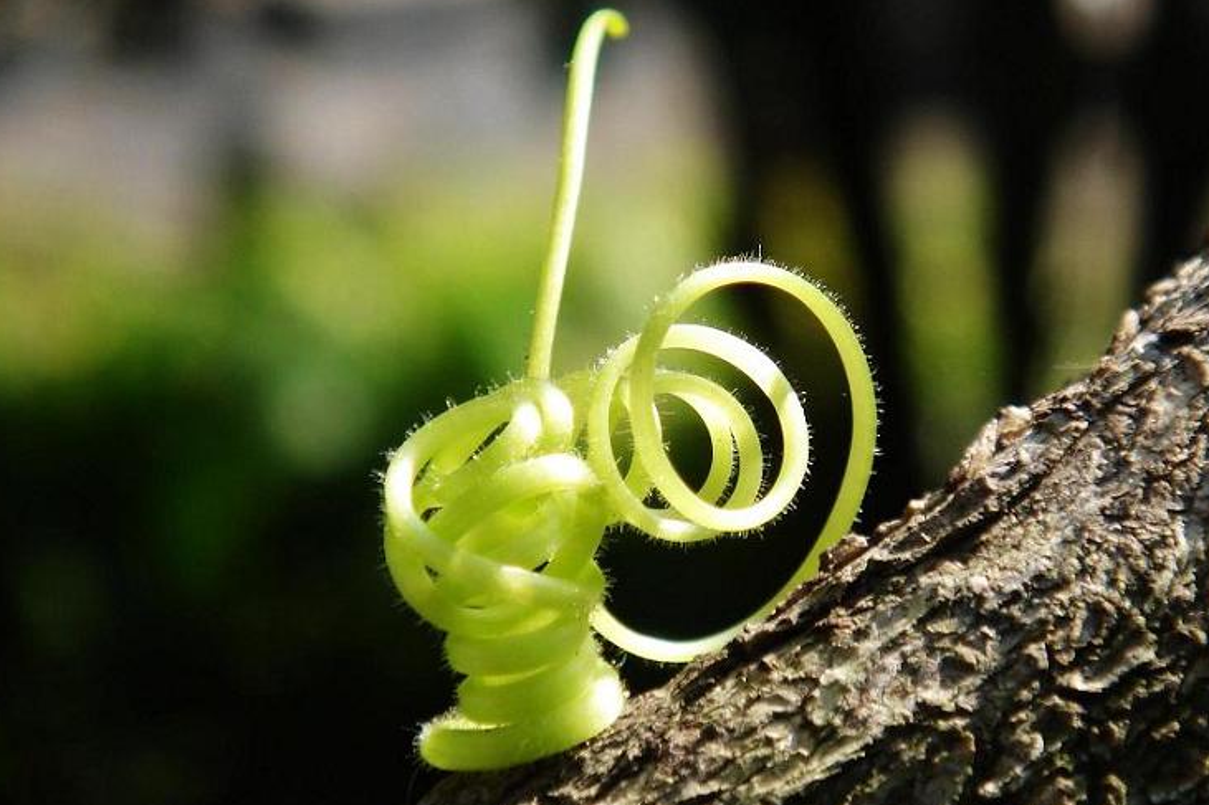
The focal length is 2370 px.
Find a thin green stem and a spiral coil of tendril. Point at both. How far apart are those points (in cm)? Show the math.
Thin green stem: at (569, 184), depth ≈ 12.7 cm
Spiral coil of tendril: at (569, 486), depth ≈ 11.8 cm
Gap across the image ≈ 1.6 cm
Depth gap = 12.7 − 11.8 = 0.9 cm
Total distance = √(gap across the image² + depth gap²) = √(1.6² + 0.9²) = 1.8 cm
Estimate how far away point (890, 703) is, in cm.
12.0
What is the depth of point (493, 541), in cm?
11.9
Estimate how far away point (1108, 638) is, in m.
0.12
